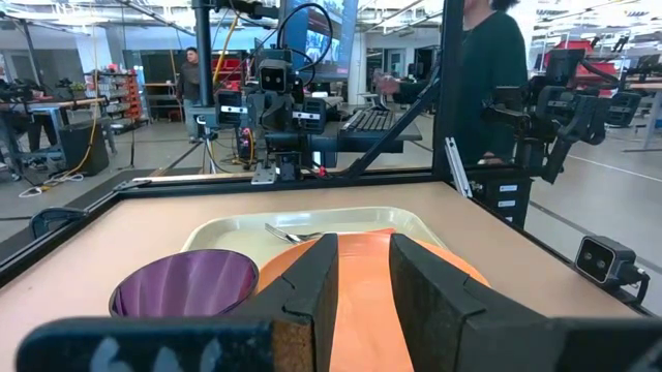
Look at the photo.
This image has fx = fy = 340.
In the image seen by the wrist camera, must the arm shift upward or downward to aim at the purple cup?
down

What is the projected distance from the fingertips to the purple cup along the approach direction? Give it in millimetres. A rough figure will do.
109 millimeters

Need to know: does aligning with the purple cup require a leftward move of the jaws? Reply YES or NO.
YES

